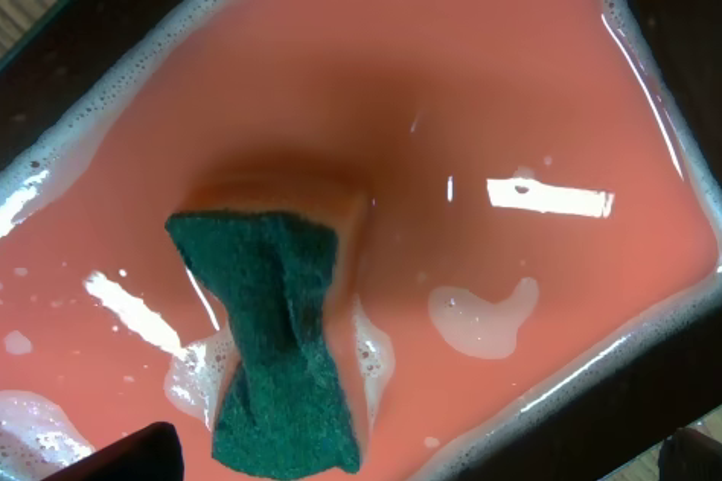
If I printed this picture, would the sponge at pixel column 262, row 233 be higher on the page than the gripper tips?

yes

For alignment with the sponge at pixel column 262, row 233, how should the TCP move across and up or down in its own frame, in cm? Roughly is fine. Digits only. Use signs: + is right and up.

[-4, +3]

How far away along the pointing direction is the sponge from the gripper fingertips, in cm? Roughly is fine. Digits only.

5

